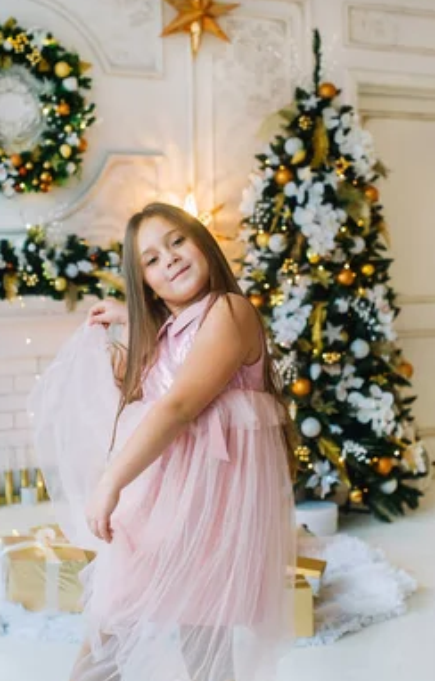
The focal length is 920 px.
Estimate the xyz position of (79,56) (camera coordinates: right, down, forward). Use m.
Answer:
(-0.68, -1.40, 4.50)

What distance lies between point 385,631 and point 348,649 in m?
0.19

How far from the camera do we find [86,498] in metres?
1.79

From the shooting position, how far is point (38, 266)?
14.0ft

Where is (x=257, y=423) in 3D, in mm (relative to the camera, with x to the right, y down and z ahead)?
(74, 154, 1696)

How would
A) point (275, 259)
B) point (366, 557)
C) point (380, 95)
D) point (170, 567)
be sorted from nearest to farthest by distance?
point (170, 567)
point (366, 557)
point (275, 259)
point (380, 95)

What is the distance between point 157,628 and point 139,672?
0.29ft

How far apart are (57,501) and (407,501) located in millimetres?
2740

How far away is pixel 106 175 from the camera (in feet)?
15.1

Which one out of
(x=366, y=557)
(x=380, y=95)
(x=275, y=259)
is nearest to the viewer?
(x=366, y=557)

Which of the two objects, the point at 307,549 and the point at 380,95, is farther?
the point at 380,95

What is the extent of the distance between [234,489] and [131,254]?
1.61ft

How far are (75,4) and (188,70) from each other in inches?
25.8

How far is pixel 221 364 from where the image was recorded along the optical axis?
162 cm

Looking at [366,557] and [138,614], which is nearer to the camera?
[138,614]

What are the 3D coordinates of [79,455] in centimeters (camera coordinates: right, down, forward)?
(-28, 23, 181)

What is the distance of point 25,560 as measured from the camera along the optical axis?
3.00 metres

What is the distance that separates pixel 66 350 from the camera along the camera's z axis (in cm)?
185

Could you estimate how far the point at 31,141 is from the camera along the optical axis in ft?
14.4

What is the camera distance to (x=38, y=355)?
14.8ft

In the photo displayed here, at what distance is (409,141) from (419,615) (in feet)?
10.6

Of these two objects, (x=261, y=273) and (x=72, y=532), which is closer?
(x=72, y=532)

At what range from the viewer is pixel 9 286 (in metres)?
4.21
